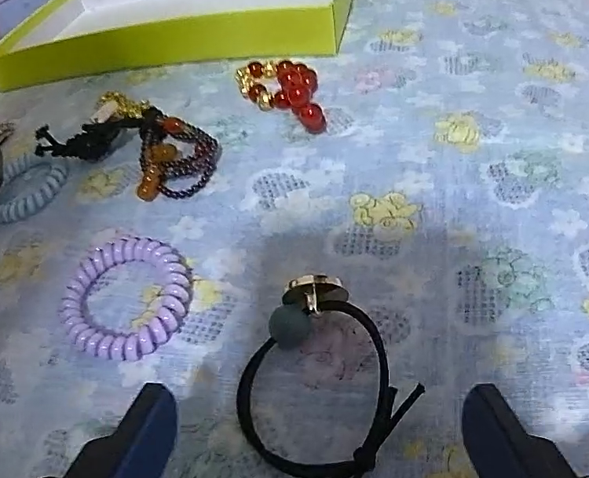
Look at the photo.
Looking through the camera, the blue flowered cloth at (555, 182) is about 182 millimeters away.
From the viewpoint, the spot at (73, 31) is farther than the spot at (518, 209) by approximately 210 millimeters.
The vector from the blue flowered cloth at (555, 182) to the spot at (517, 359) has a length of 88 millimeters.
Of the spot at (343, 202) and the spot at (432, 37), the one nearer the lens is the spot at (343, 202).
